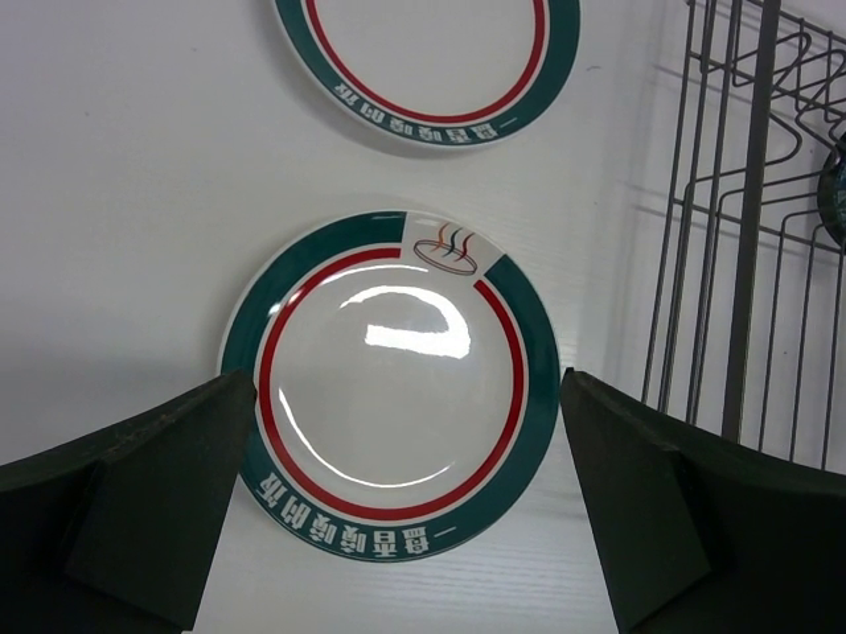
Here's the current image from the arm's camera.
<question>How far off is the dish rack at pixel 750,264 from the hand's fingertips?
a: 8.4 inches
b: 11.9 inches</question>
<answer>a</answer>
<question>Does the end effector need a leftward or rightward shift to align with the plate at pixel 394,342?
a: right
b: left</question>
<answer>b</answer>
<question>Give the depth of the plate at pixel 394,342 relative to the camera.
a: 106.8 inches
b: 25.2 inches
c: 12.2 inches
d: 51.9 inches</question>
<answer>c</answer>
